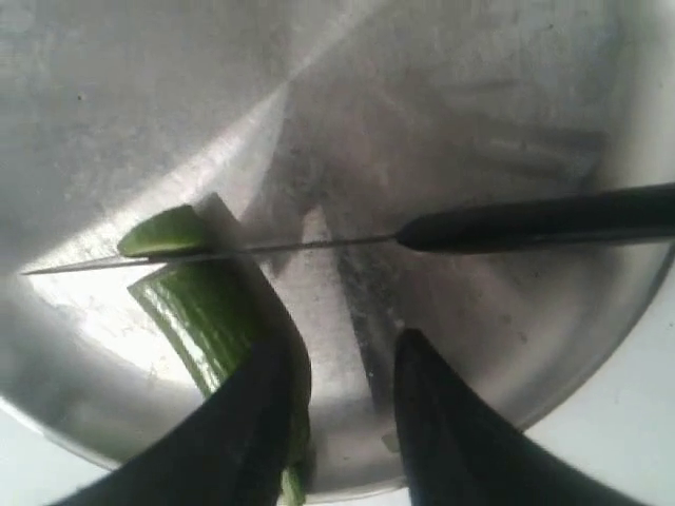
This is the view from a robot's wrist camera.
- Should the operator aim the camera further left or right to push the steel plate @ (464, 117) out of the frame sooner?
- Left.
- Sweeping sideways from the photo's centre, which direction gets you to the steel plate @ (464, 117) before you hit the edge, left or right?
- Right.
